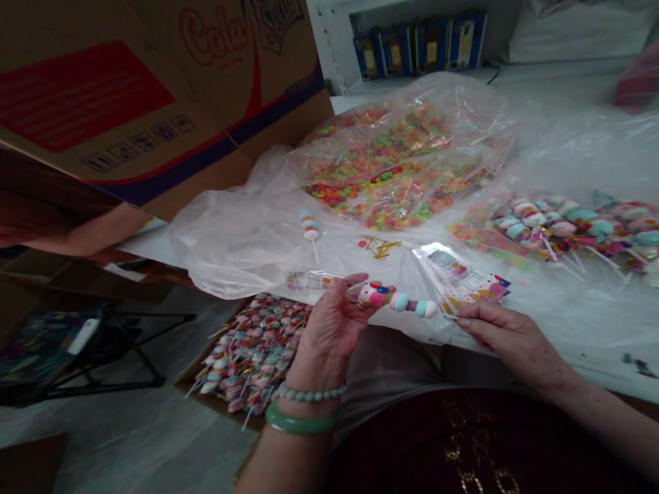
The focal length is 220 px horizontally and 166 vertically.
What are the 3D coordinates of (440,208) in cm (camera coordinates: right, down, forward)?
(22.9, -10.8, 41.8)

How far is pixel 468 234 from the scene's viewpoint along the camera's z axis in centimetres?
34.6

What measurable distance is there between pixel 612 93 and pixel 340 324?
923 millimetres

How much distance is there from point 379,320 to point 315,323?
0.308 feet

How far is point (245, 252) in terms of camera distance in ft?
1.400

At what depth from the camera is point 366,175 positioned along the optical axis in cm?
54.3

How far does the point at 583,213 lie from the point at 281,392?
49.2 centimetres

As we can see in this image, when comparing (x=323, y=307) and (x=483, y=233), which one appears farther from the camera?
(x=483, y=233)

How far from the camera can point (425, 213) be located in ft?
1.360

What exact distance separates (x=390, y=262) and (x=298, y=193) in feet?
1.041

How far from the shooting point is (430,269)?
0.342 m

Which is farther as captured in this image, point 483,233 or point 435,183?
point 435,183

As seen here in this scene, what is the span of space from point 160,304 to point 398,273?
4.925ft

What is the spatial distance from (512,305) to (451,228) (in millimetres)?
196

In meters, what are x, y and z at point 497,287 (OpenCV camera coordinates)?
(0.243, 0.080, 0.276)

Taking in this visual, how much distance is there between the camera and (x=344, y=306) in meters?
0.295

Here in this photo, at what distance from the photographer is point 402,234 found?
40.6cm

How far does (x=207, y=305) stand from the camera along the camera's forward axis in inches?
53.98

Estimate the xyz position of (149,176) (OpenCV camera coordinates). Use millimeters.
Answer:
(-324, -177, 500)

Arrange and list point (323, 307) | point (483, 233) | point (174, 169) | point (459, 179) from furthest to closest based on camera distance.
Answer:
point (174, 169)
point (459, 179)
point (483, 233)
point (323, 307)

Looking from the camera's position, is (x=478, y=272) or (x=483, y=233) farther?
(x=483, y=233)

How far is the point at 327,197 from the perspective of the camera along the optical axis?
1.755 feet

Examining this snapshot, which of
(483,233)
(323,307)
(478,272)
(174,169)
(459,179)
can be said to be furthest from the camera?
(174,169)
